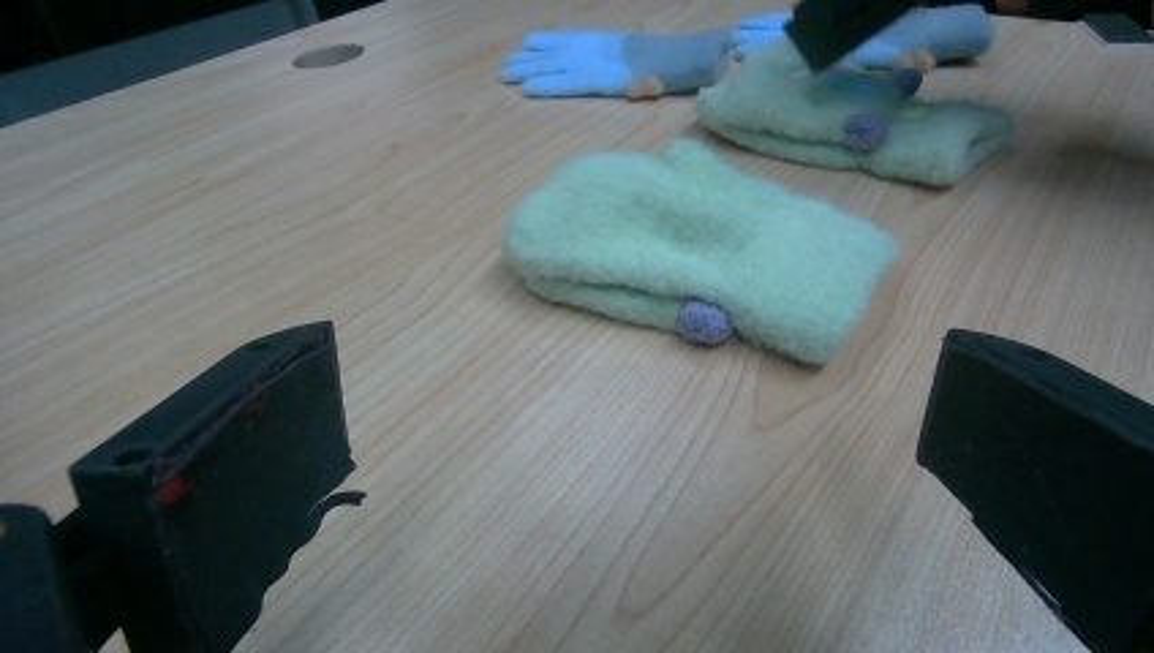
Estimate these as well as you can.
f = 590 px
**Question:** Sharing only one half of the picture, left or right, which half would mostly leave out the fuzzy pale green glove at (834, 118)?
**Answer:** left

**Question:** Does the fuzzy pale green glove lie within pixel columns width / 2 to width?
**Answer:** yes

